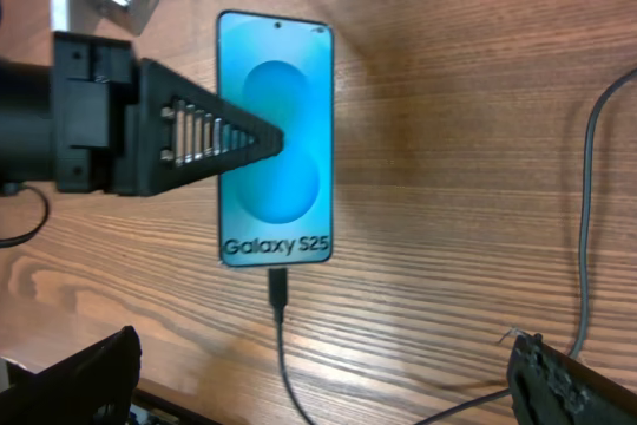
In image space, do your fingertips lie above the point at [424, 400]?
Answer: yes
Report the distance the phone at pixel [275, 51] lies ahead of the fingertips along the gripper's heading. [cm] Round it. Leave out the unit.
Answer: 17
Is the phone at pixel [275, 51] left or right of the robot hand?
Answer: left
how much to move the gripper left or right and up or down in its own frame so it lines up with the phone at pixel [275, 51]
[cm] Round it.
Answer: left by 3 / up by 6
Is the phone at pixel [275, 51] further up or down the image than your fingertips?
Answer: up
